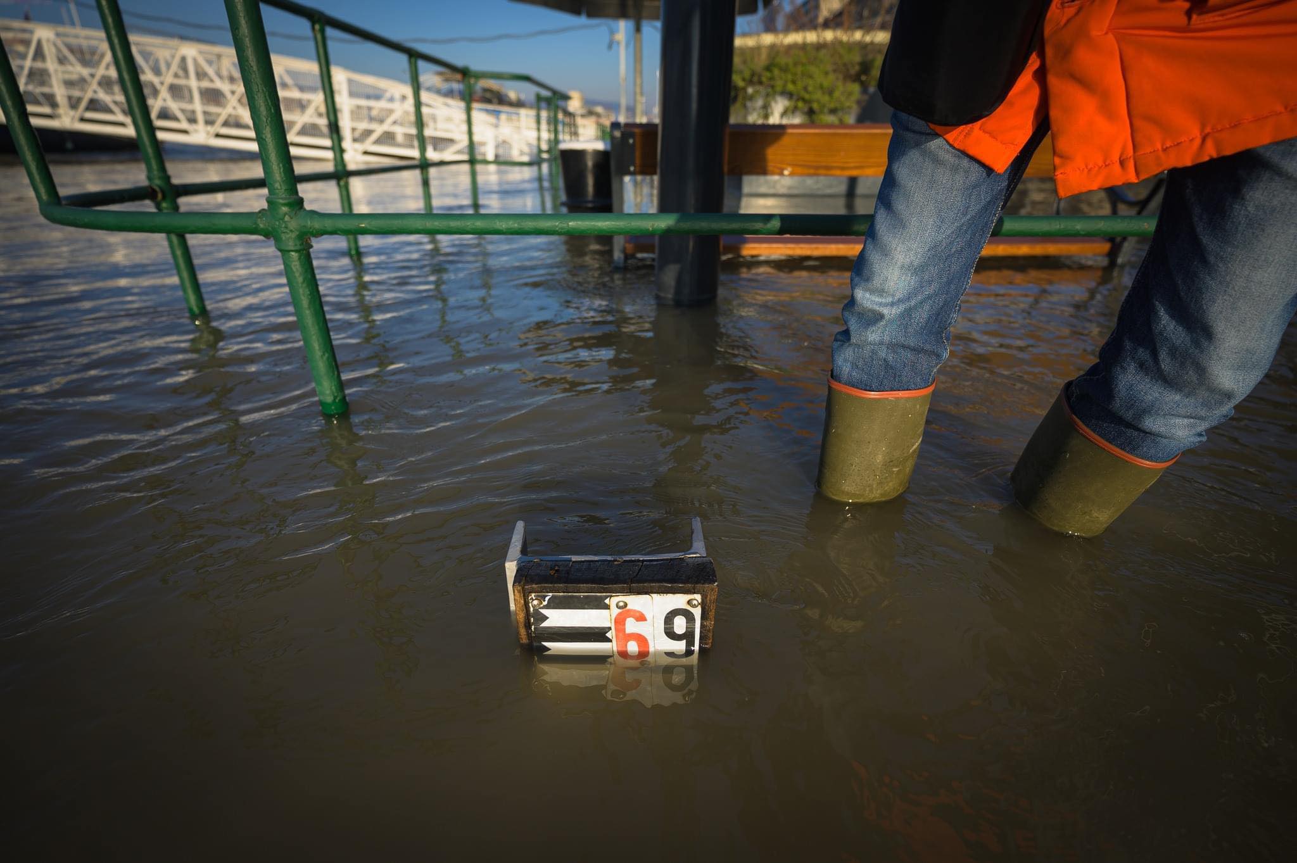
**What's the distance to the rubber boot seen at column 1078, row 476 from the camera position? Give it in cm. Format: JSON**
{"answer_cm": 89.4}

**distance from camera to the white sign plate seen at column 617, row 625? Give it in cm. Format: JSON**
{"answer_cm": 70.9}

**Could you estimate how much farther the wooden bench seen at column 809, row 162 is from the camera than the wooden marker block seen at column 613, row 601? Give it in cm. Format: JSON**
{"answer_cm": 183.6}

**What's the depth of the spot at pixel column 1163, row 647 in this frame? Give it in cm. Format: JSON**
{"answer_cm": 76.5}

